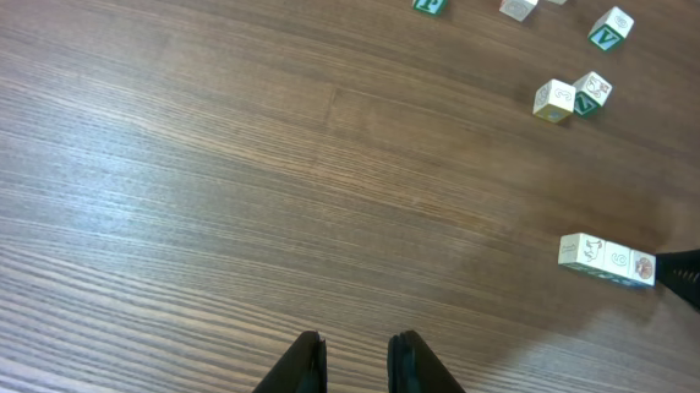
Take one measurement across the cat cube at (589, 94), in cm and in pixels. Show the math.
Real size ≈ 3.8 cm
Edge pixels: (576, 81), (601, 106)
Size in the image = √((601 - 576)² + (106 - 81)²) = 35 px
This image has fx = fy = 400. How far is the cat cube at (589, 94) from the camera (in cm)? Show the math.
Distance = focal length × real size / size in the image = 400 × 3.8 / 35 = 43.4 cm
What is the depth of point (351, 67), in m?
0.404
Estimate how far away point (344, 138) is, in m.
0.386
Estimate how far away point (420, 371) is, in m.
0.072
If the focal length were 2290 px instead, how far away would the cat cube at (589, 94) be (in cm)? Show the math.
Distance = focal length × real size / size in the image = 2290 × 3.8 / 35 = 248.6 cm
